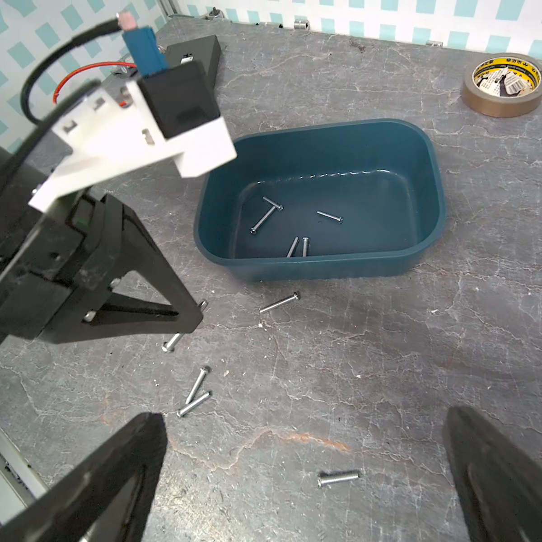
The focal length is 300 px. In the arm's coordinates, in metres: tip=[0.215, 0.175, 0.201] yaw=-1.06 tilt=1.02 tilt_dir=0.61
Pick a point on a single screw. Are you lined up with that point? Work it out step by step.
Single screw: at (338, 477)
Where the gripper would land if lowered vertically: (342, 452)
Offset right in the image ≈ -0.003 m
Offset up in the image ≈ -0.016 m
Image right, in the arm's axes = (cos(yaw), sin(yaw)) = (cos(-1.06), sin(-1.06)) = (0.489, -0.872)
Image up, in the arm's axes = (-sin(yaw), cos(yaw)) = (0.872, 0.489)
Move = offset right × image right + offset up × image up = -0.003 × (0.489, -0.872) + (-0.016) × (0.872, 0.489) = (-0.015, -0.005) m
New position = tip + move = (0.215, 0.175) + (-0.015, -0.005) = (0.200, 0.170) m
Length of the move = √((-0.015)² + (-0.005)²) = 0.016 m
Lined up (within 0.02 m)? 0.016 < 0.02, so yes
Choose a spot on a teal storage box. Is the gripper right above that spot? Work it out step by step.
Teal storage box: at (436, 188)
Where the gripper would land if lowered vertically: (342, 452)
Offset right in the image ≈ 0.103 m
Offset up in the image ≈ 0.200 m
Image right, in the arm's axes = (cos(yaw), sin(yaw)) = (cos(-1.06), sin(-1.06)) = (0.489, -0.872)
Image up, in the arm's axes = (-sin(yaw), cos(yaw)) = (0.872, 0.489)
Move = offset right × image right + offset up × image up = 0.103 × (0.489, -0.872) + 0.200 × (0.872, 0.489) = (0.225, 0.008) m
New position = tip + move = (0.215, 0.175) + (0.225, 0.008) = (0.440, 0.183) m
Length of the move = √(0.225² + 0.008²) = 0.225 m
Lined up (within 0.02 m)? 0.225 ≥ 0.02, so no
